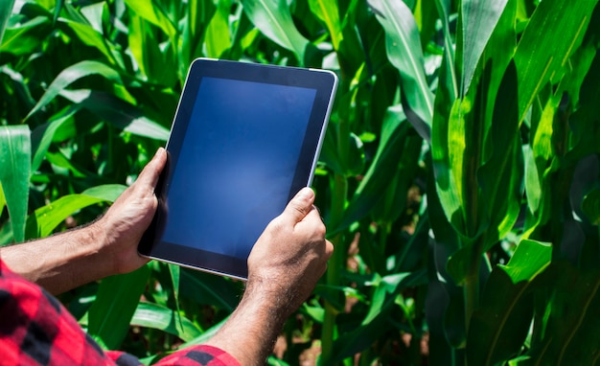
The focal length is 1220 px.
<question>Compute the depth of the tablet in camera coordinates. [feet] Just the number.</question>
<answer>4</answer>
<question>Compute the depth of the green leaf at (377, 170) in camera coordinates. [feet] Just the number.</question>
<answer>6</answer>
<question>Compute the depth of the sunlit leaf at (69, 208) in camera coordinates. [feet] Just the number.</question>
<answer>5</answer>
